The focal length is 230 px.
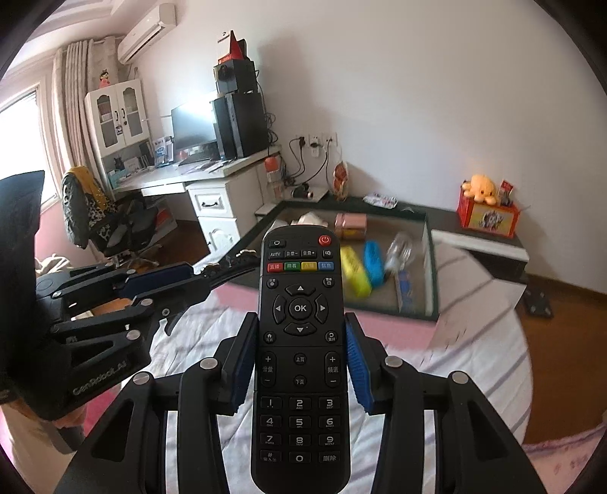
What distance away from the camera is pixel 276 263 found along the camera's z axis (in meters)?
0.12

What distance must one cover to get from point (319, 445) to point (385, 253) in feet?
1.06

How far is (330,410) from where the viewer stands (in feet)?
0.27

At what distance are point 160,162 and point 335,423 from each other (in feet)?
7.58

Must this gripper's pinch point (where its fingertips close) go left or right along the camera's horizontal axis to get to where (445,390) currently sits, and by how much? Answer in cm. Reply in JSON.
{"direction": "right", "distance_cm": 4.9}

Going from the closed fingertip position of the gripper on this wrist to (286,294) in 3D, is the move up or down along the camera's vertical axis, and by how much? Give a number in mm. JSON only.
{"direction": "up", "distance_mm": 20}

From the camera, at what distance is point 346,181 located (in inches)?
49.51

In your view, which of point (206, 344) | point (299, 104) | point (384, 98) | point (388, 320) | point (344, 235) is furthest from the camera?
point (299, 104)

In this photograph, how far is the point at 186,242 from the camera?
76.60 inches

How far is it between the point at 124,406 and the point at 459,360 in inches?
10.91

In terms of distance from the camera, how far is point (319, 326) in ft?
0.34

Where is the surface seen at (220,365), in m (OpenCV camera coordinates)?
(-0.028, 0.038, 0.075)

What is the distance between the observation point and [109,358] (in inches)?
2.60

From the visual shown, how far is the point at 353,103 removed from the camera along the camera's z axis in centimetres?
100.9

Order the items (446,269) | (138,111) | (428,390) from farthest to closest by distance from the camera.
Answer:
(138,111)
(446,269)
(428,390)

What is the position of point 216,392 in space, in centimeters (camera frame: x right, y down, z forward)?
(-2.7, 4.3, 6.5)

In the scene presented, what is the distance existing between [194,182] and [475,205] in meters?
1.41

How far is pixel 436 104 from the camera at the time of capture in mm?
820

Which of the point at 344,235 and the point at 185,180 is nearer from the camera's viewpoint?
the point at 344,235

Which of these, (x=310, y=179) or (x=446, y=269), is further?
(x=310, y=179)

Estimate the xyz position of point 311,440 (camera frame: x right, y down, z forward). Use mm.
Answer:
(5, 73, 74)

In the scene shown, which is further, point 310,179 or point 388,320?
point 310,179

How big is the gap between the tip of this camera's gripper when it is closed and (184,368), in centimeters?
19.1

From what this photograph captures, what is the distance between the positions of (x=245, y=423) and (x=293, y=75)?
1465 millimetres

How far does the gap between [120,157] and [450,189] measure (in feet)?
8.78

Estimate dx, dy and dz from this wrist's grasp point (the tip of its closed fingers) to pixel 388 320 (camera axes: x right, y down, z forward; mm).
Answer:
(85, 20, 78)

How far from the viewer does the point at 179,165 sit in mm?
1461
